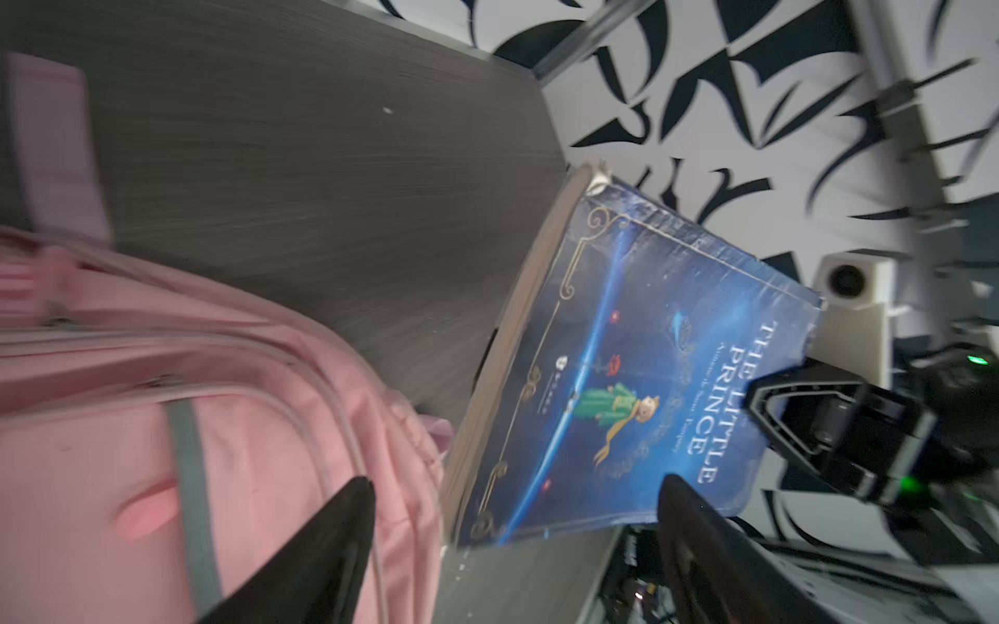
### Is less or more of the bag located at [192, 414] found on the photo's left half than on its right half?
More.

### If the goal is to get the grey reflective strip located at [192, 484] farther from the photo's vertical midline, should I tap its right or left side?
Right.

